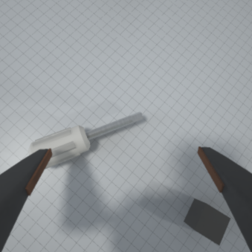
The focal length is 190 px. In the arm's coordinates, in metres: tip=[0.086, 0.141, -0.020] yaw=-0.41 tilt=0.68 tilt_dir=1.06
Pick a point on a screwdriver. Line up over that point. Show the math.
Screwdriver: at (76, 140)
Going straight down, the gripper lands at: (121, 153)
Error right in the picture ≈ -0.035 m
Error up in the picture ≈ 0.009 m
Picture right, in the arm's axes = (cos(yaw), sin(yaw)) = (cos(-0.41), sin(-0.41)) = (0.917, -0.399)
Picture up, in the arm's axes = (-sin(yaw), cos(yaw)) = (0.399, 0.917)
Move = error right · picture right + error up · picture up = -0.035 · (0.917, -0.399) + 0.009 · (0.399, 0.917) = (-0.029, 0.022) m
New position = tip + move = (0.086, 0.141) + (-0.029, 0.022) = (0.057, 0.163) m
Distance to move = √((-0.029)² + 0.022²) = 0.036 m
Already lined up (within 0.02 m)? 0.036 ≥ 0.02, so no
